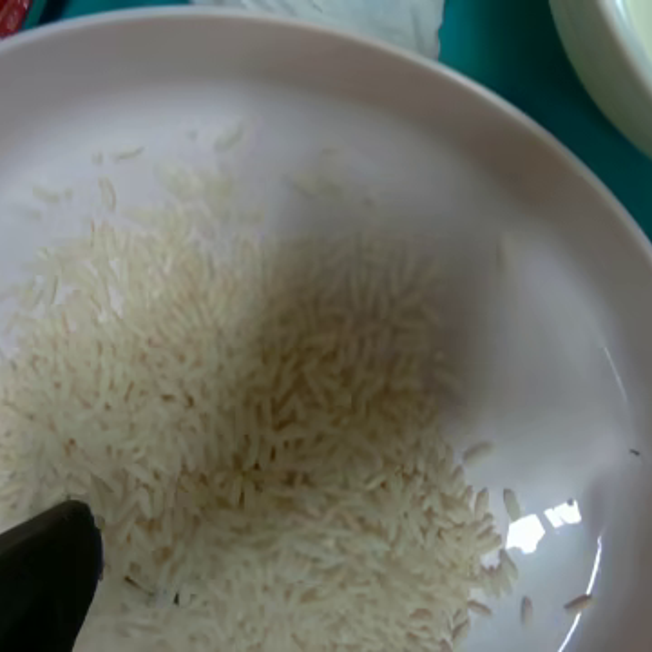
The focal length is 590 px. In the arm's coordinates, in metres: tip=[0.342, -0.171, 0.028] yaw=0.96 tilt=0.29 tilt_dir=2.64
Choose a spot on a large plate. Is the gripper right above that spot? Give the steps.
Large plate: pixel (604, 422)
Spot straight below the gripper: (380, 471)
Error right in the picture ≈ 0.046 m
Error up in the picture ≈ 0.010 m
Picture right, in the arm's axes = (cos(yaw), sin(yaw)) = (cos(0.96), sin(0.96)) = (0.574, 0.819)
Picture up, in the arm's axes = (-sin(yaw), cos(yaw)) = (-0.819, 0.574)
Move = error right × picture right + error up × picture up = 0.046 × (0.574, 0.819) + 0.010 × (-0.819, 0.574) = (0.018, 0.043) m
Goal = tip + move = (0.342, -0.171) + (0.018, 0.043) = (0.360, -0.128) m
Distance to move = √(0.018² + 0.043²) = 0.047 m
Lined up (within 0.02 m)? 0.047 ≥ 0.02, so no
